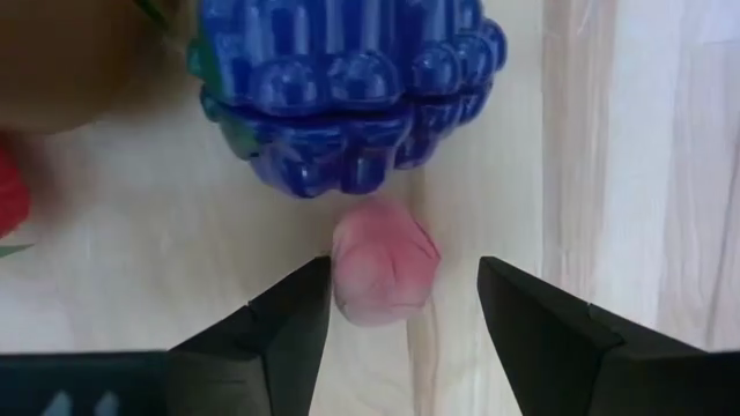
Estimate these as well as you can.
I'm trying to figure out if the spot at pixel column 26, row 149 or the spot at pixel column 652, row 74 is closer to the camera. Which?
The spot at pixel column 26, row 149.
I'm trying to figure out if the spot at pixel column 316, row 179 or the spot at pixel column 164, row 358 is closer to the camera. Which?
The spot at pixel column 164, row 358.
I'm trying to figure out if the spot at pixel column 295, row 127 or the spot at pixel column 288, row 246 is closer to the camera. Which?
The spot at pixel column 295, row 127.
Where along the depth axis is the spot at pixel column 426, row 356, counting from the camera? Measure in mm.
The camera is 121 millimeters from the spot at pixel column 426, row 356.
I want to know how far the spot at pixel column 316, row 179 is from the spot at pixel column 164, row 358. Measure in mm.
About 39 millimeters.
